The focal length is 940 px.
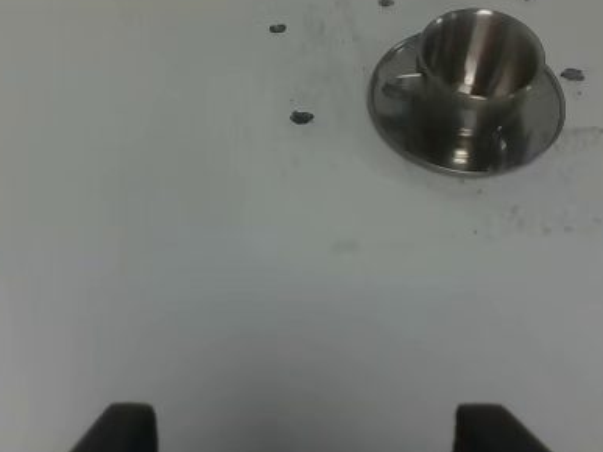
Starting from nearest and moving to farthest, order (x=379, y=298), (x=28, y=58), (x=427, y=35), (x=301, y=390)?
(x=301, y=390) → (x=379, y=298) → (x=427, y=35) → (x=28, y=58)

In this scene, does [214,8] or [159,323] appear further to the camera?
[214,8]

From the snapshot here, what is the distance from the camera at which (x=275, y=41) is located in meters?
0.482

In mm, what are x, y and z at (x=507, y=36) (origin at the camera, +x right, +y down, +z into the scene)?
(94, -86, 432)

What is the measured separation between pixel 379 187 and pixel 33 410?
0.583 feet

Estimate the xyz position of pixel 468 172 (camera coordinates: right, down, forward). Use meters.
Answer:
(0.076, -0.024, 0.430)

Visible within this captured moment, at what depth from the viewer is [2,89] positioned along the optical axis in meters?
0.455

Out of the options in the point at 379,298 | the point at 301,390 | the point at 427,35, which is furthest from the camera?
the point at 427,35

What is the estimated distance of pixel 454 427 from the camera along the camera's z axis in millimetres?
367

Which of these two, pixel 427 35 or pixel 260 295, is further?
pixel 427 35

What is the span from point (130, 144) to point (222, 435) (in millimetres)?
150

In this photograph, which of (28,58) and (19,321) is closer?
(19,321)

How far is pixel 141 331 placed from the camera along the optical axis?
38.5 cm

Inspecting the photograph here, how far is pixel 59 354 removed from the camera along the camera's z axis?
1.239 ft

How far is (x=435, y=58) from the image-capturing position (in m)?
0.430

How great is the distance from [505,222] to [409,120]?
0.065 m

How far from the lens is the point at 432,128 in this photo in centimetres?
43.6

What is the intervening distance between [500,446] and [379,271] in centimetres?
29.9

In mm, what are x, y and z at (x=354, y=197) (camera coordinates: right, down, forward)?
(24, -13, 428)

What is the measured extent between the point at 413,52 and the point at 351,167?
67 millimetres

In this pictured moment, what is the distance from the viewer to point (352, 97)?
463mm

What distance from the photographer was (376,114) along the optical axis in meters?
0.449
